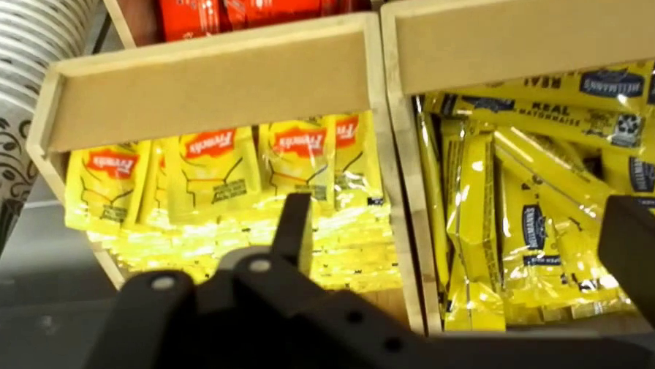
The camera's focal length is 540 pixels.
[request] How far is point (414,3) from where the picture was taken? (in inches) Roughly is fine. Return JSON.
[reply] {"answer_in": 9}
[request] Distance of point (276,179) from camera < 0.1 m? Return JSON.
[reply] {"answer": false}
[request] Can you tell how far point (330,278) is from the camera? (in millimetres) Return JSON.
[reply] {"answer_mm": 317}
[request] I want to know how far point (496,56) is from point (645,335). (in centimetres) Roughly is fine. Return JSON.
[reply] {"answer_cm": 19}
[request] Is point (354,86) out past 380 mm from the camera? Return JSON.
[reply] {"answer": false}
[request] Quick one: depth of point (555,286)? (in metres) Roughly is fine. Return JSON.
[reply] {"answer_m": 0.29}
